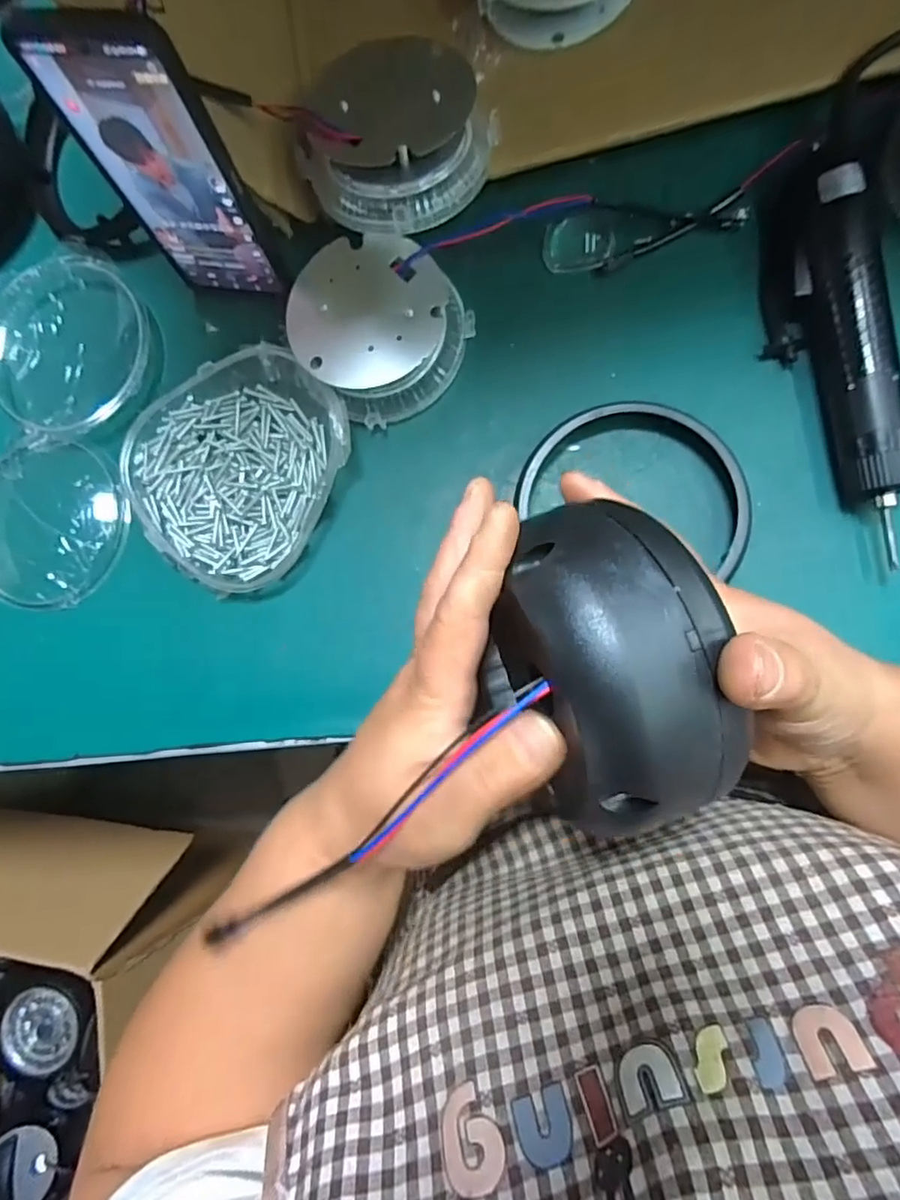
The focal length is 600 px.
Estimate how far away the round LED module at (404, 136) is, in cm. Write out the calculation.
Edges: (396, 38), (396, 235)
Real span ≈ 11.6 cm
Span in pixels = 235 − 38 = 197 px
Depth = focal length × real span ÷ span in pixels = 600 × 11.6 ÷ 197 = 35.3 cm
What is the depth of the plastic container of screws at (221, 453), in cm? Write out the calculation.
Edges: (317, 379), (163, 555)
Real span ≈ 15.2 cm
Span in pixels = √((317 − 163)² + (555 − 379)²) = 234 px
Depth = focal length × real span ÷ span in pixels = 600 × 15.2 ÷ 234 = 39.0 cm
